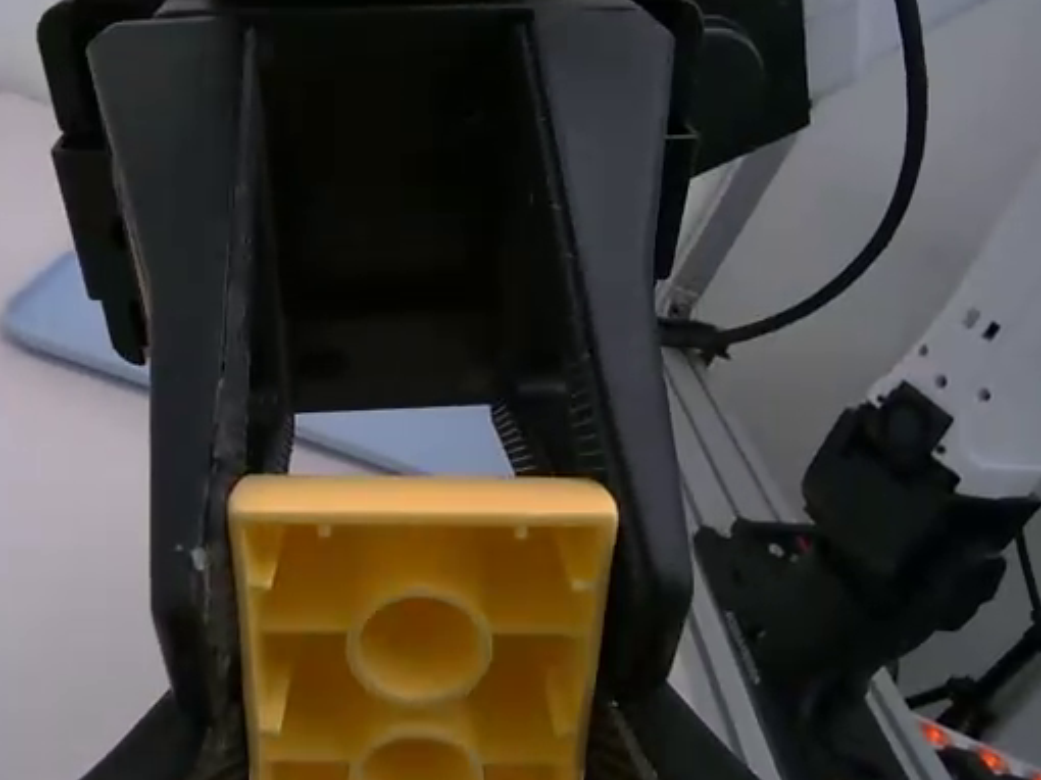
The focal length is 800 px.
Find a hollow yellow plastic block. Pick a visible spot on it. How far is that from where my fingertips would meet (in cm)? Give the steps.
Where the fingertips would meet: pixel (421, 646), depth ≈ 9.5 cm
Hollow yellow plastic block: pixel (419, 662), depth ≈ 7.1 cm
Forward = object depth − fingertip depth = 7.1 − 9.5 = -2.4 cm
Right of the fingertips ≈ 0.0 cm
Down from the fingertips ≈ -0.7 cm
Total distance = √(forward² + right² + down²) = √((-2.4)² + 0.0² + (-0.7)²) = 2.5 cm
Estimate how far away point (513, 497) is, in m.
0.07
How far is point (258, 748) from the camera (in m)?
0.07
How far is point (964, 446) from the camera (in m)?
0.35
